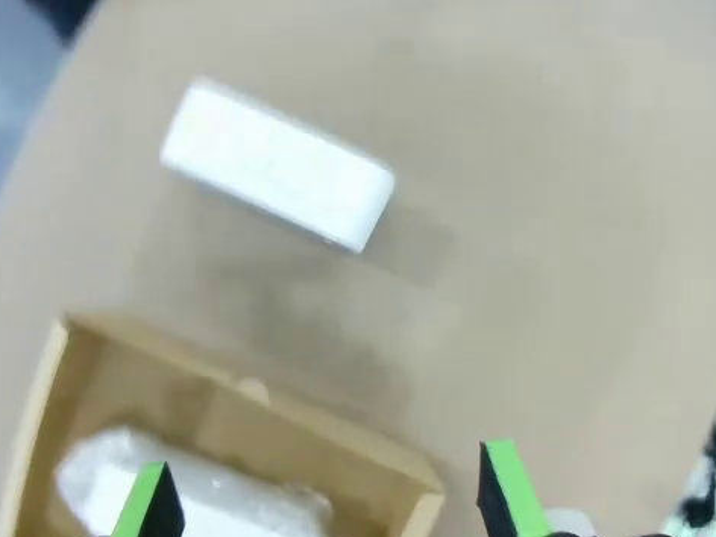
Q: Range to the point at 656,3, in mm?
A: About 398 mm.
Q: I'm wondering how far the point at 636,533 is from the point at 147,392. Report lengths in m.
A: About 0.400 m.
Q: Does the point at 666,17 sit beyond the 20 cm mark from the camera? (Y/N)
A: Y.
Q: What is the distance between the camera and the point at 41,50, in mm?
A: About 1324 mm.
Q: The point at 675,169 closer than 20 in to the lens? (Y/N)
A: Y.
